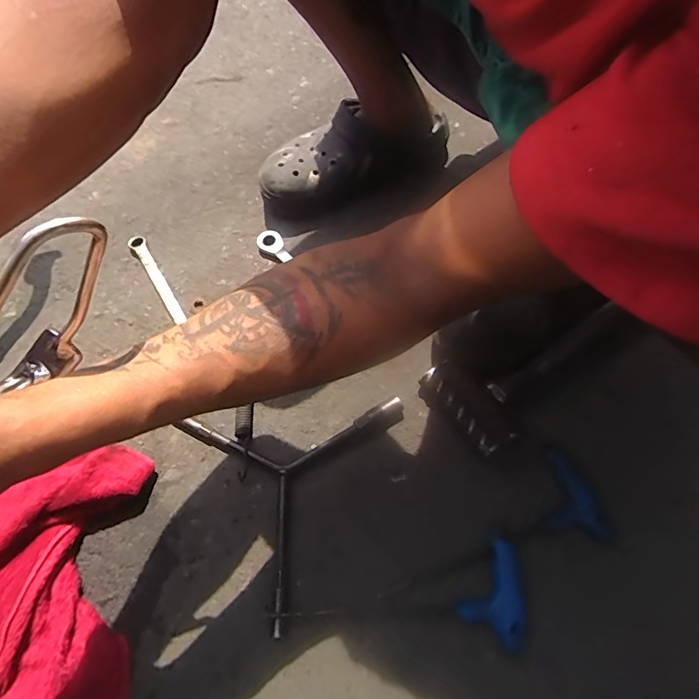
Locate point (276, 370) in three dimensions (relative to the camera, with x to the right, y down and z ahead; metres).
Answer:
(-0.037, 0.010, 0.220)

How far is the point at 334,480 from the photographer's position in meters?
0.41

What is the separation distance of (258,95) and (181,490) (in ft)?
1.87

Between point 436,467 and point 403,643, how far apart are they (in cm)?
14.3

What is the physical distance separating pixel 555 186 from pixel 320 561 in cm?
34.5

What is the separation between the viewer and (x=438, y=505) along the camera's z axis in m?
0.40

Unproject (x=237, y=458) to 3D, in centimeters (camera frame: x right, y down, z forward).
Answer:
(-10.8, 10.5, 41.9)

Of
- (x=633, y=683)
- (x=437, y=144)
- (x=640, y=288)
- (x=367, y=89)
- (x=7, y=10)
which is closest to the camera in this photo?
(x=640, y=288)

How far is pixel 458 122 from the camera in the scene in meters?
0.61

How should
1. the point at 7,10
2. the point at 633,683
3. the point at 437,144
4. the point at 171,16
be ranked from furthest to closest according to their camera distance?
1. the point at 437,144
2. the point at 633,683
3. the point at 171,16
4. the point at 7,10

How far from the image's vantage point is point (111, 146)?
9.12 inches

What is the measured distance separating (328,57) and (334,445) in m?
0.62

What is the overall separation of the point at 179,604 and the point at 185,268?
1.155ft

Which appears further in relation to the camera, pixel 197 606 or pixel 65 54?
pixel 197 606

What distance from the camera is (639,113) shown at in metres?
0.14

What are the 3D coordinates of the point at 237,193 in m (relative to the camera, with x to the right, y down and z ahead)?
(-0.148, -0.205, 0.572)

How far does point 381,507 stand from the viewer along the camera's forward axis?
1.312 ft

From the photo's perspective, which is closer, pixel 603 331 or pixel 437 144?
pixel 603 331

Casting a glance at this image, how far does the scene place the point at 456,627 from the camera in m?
0.35

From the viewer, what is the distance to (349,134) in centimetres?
50.6

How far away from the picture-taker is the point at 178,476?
16.45 inches

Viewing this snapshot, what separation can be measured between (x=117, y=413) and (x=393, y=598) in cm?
29.0

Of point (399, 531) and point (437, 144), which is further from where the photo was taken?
point (437, 144)
